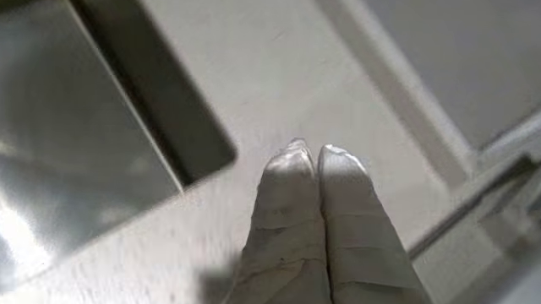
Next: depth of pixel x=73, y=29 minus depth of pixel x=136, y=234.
28.4 cm
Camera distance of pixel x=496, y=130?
47.8 cm
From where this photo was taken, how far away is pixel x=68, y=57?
72.7 cm
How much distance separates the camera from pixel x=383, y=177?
51.6 cm
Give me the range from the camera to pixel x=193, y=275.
45.3 cm
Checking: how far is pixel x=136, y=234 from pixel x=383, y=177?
23.0 cm
